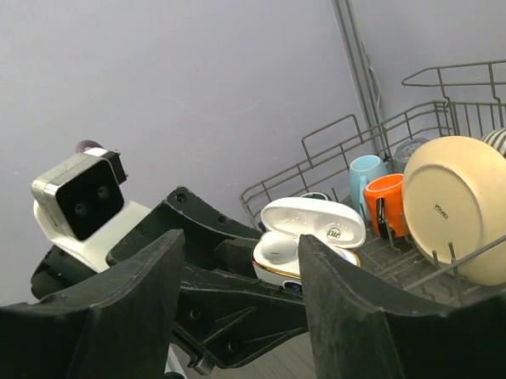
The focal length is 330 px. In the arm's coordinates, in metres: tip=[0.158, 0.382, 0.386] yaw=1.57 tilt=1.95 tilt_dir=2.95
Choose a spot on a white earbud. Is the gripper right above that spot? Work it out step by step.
White earbud: at (277, 246)
Where the gripper would land: (270, 298)
Gap right in the image: about 0.012 m
Gap up in the image: about 0.012 m
Image right, in the arm's axes = (cos(yaw), sin(yaw)) = (cos(1.57), sin(1.57)) = (0.001, 1.000)
Image up, in the arm's axes = (-sin(yaw), cos(yaw)) = (-1.000, 0.001)
Move = gap right * image right + gap up * image up = 0.012 * (0.001, 1.000) + 0.012 * (-1.000, 0.001) = (-0.012, 0.012) m
Target = tip + move = (0.158, 0.382) + (-0.012, 0.012) = (0.146, 0.394) m
Distance to move = sqrt((-0.012)^2 + 0.012^2) = 0.017 m
Lined up (within 0.02 m)? 0.017 < 0.02, so yes
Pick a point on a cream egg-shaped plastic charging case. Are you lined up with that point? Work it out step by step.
Cream egg-shaped plastic charging case: at (332, 221)
Where the gripper would land: (270, 298)
Gap right in the image: about 0.041 m
Gap up in the image: about 0.009 m
Image right, in the arm's axes = (cos(yaw), sin(yaw)) = (cos(1.57), sin(1.57)) = (0.001, 1.000)
Image up, in the arm's axes = (-sin(yaw), cos(yaw)) = (-1.000, 0.001)
Move = gap right * image right + gap up * image up = 0.041 * (0.001, 1.000) + 0.009 * (-1.000, 0.001) = (-0.009, 0.041) m
Target = tip + move = (0.158, 0.382) + (-0.009, 0.041) = (0.149, 0.423) m
Distance to move = sqrt((-0.009)^2 + 0.041^2) = 0.042 m
Lined up (within 0.02 m)? 0.042 >= 0.02, so no
